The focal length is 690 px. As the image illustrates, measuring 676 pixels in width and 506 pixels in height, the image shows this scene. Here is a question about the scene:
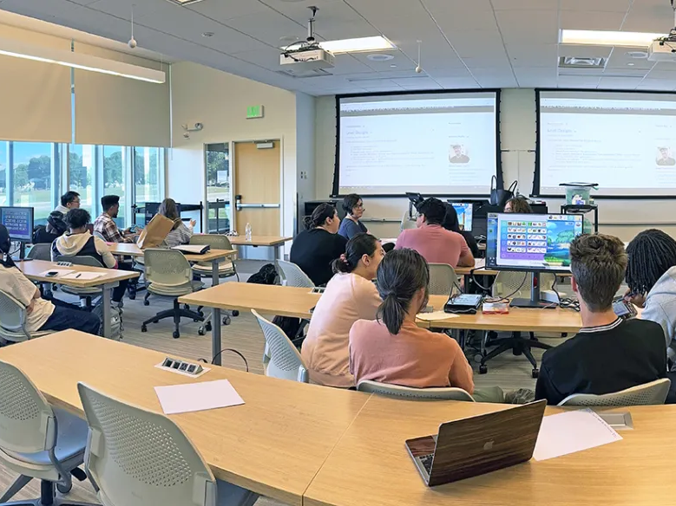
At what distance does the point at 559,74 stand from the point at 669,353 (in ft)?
22.8

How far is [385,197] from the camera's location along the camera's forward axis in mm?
10510

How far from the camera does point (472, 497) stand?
56.9 inches

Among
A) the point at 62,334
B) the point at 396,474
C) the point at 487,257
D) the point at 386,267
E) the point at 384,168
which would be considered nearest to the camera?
the point at 396,474

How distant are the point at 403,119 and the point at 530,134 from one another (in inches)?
74.9

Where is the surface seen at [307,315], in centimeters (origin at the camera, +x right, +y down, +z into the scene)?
(-13, 32, 366)

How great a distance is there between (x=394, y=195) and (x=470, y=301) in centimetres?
704

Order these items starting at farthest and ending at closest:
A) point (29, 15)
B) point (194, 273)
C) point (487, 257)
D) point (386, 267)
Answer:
point (194, 273) > point (29, 15) > point (487, 257) > point (386, 267)

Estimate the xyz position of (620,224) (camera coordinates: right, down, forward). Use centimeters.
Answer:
(411, -42, 945)

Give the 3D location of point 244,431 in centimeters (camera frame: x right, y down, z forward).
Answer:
(-23, 47, 196)

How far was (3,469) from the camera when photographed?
11.9ft

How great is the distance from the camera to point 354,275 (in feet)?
9.61

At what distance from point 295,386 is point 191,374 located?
0.39 meters

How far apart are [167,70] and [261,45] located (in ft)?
16.6

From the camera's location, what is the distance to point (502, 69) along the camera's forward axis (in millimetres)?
8257

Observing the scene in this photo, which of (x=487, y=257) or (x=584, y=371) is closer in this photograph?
(x=584, y=371)

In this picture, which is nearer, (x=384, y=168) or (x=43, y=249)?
(x=43, y=249)

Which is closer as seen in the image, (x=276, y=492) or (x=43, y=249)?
(x=276, y=492)

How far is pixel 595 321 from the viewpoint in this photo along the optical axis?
206 centimetres

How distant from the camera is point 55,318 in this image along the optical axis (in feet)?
17.4

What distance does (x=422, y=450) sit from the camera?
1.65 meters

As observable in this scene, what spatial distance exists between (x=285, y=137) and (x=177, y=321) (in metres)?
4.96

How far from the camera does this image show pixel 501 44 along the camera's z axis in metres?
6.89
